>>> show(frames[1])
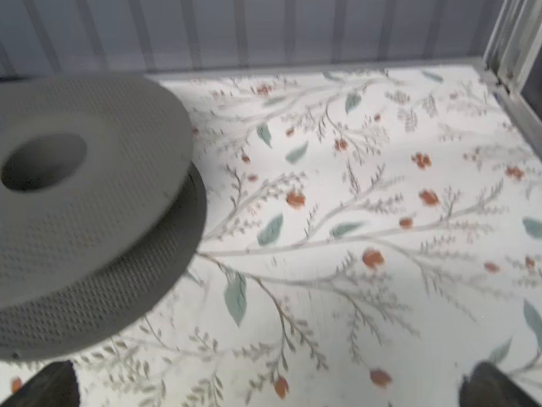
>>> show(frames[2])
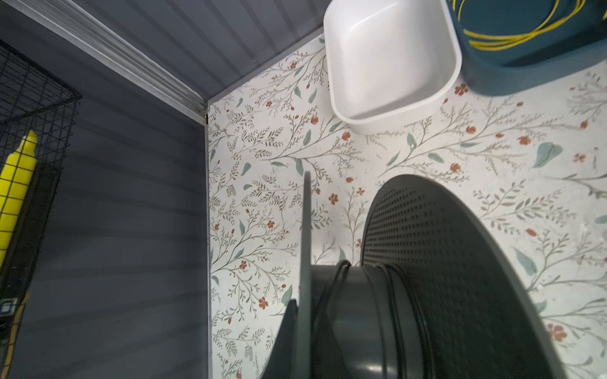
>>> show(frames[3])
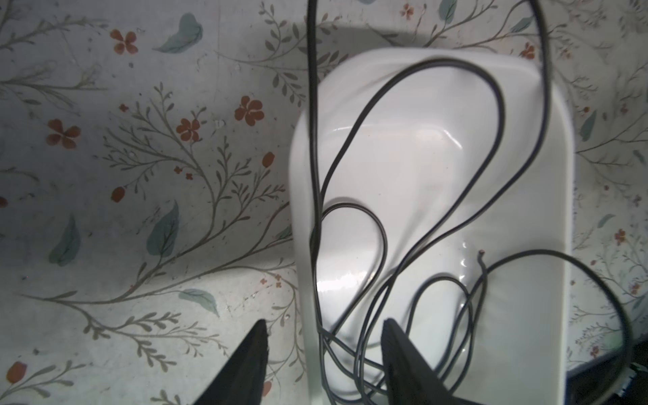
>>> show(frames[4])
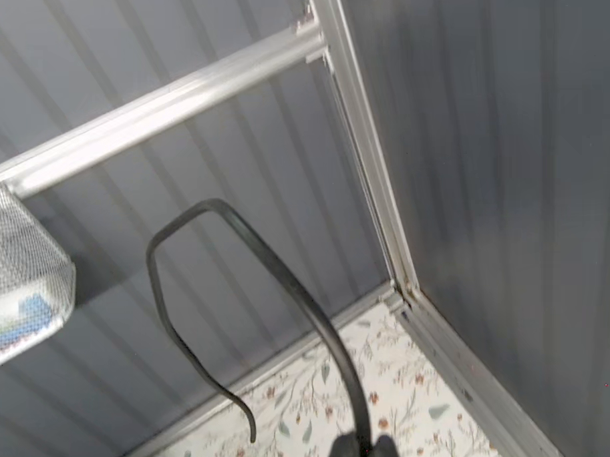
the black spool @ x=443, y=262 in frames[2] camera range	9.3 cm.
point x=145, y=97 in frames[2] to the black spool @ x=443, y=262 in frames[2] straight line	61.7 cm.
